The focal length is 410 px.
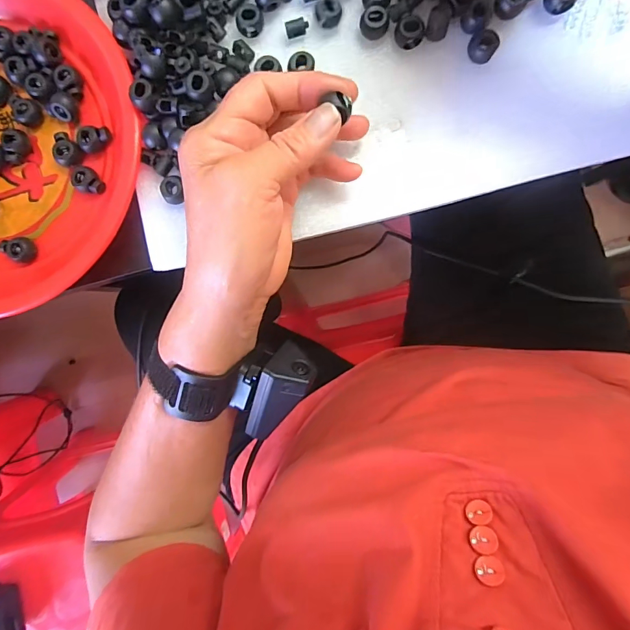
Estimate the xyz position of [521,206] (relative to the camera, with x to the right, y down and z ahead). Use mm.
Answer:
(180, -96, 365)

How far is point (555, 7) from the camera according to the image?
249 millimetres

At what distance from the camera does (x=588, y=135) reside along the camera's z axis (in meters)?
0.259

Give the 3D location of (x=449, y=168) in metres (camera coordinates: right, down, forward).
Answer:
(0.086, -0.095, 0.264)

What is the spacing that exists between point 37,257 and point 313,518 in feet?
0.835

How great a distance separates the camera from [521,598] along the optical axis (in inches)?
7.34

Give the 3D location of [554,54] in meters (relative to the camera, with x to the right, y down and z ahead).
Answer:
(0.144, -0.158, 0.251)

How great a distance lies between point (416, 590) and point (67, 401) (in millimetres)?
1159

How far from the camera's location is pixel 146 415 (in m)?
0.256

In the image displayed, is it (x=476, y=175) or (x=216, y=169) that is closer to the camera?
(x=216, y=169)

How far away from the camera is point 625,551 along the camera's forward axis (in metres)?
0.175

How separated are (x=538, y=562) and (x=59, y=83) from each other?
387mm

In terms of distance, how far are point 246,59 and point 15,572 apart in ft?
2.440

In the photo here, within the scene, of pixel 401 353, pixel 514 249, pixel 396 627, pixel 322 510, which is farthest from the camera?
pixel 401 353

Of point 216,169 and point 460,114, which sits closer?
point 216,169

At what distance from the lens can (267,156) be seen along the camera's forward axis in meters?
0.193

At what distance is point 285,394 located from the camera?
252 millimetres

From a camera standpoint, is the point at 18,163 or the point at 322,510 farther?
the point at 18,163

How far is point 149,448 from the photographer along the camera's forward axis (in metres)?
0.262

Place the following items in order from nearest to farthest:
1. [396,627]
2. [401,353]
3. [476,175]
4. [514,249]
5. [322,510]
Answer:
[396,627], [322,510], [476,175], [514,249], [401,353]

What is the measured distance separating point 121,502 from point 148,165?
0.771ft

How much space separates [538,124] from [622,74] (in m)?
0.053

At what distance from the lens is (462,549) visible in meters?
0.207
